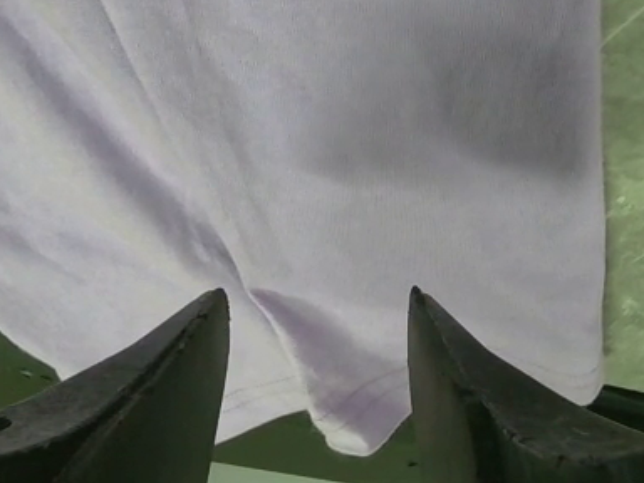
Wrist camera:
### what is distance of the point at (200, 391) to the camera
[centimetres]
~12.0 cm

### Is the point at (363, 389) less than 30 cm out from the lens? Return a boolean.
True

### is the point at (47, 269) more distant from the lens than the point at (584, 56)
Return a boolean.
True

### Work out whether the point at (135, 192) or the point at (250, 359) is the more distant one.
The point at (250, 359)

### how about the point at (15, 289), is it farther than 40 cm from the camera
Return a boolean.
False

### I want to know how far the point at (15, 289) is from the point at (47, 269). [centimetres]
~1.5 cm

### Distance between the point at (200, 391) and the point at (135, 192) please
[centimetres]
~10.0 cm

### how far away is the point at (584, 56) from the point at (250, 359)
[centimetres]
~16.3 cm

